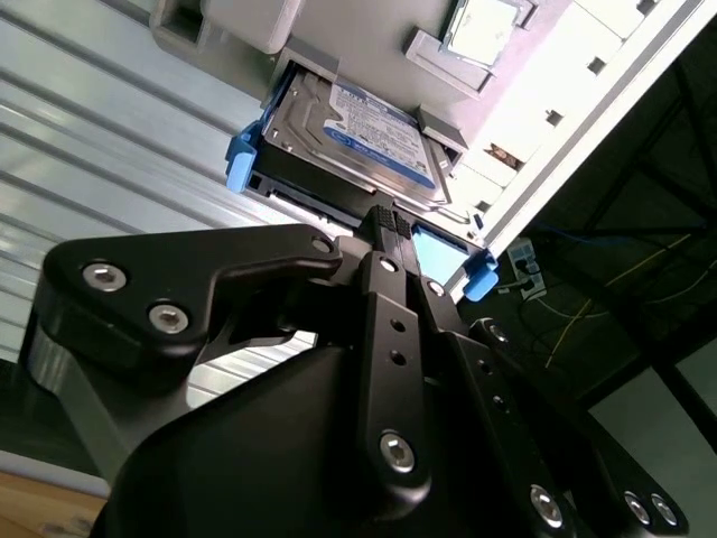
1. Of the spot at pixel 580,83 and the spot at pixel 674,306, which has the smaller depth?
spot at pixel 580,83
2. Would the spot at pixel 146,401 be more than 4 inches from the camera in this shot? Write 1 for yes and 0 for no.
0
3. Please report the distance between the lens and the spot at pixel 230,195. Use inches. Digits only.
13.5
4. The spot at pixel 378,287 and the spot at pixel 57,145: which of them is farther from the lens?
spot at pixel 57,145
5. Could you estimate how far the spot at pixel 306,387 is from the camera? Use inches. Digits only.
3.1
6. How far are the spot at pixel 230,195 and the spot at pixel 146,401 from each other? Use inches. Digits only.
11.5
